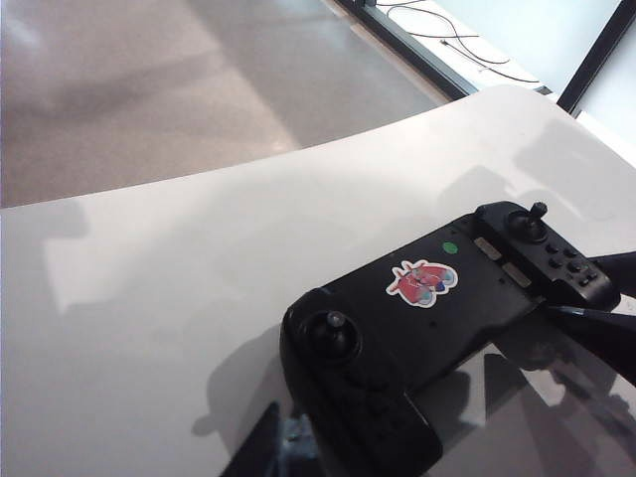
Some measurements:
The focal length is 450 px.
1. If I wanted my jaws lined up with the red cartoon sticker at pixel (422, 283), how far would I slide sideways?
I'd say 7 centimetres right.
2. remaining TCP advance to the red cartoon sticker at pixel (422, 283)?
That'd be 17 centimetres.
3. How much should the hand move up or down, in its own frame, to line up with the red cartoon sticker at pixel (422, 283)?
The gripper should go 8 centimetres down.
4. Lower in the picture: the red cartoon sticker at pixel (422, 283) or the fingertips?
The fingertips are lower in the picture.
